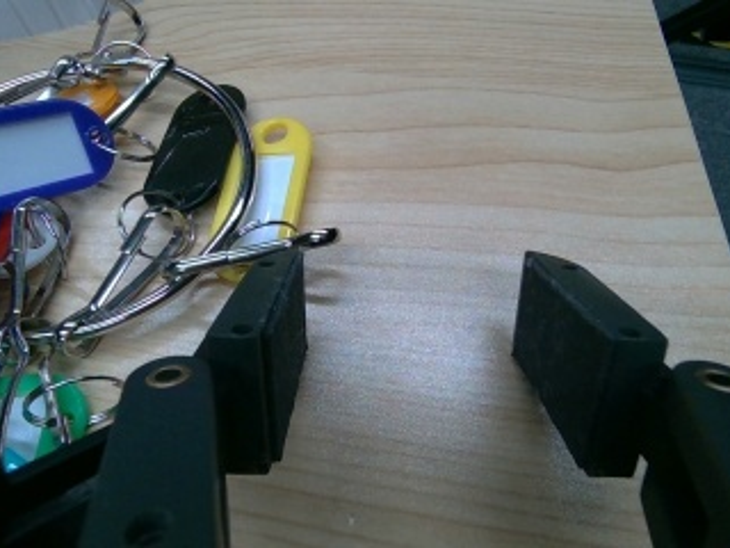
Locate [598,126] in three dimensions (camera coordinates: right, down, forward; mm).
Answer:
(67, -42, 141)

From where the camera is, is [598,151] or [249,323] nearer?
[249,323]

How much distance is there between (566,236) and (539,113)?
43 millimetres

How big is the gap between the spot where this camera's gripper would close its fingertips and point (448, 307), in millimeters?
9

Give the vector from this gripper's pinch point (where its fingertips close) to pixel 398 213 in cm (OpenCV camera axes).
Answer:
(-0.2, -2.2, 1.4)

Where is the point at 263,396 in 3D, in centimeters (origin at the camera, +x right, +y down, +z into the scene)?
(-1.4, 1.7, 7.0)

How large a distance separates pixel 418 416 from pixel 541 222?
0.193ft

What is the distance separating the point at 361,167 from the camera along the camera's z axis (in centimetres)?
13.4

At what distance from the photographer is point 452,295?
0.115m

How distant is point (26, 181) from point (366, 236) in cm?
8.0

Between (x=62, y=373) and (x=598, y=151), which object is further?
(x=598, y=151)

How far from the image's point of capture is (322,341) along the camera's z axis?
110 millimetres

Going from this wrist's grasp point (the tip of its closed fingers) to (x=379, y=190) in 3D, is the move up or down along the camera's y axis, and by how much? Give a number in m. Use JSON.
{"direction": "up", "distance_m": 0.028}

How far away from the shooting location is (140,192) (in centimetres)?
12.4

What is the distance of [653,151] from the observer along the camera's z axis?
136 millimetres

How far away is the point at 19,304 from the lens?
10.5cm

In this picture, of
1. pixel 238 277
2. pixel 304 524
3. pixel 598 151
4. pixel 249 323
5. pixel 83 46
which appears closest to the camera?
pixel 249 323

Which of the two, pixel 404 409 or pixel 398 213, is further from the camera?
pixel 398 213

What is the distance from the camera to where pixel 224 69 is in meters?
0.154

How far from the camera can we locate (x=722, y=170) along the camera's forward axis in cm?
95.8

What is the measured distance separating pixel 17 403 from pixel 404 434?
77 millimetres

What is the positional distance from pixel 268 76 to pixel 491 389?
0.370 feet

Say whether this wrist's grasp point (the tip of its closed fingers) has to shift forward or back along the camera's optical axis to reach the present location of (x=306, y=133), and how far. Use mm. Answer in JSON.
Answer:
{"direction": "forward", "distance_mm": 18}

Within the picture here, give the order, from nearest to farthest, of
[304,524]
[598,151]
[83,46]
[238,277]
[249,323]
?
[249,323]
[304,524]
[238,277]
[598,151]
[83,46]

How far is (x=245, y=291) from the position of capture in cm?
7.9

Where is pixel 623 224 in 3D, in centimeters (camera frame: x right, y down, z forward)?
(6.6, -1.2, 12.4)
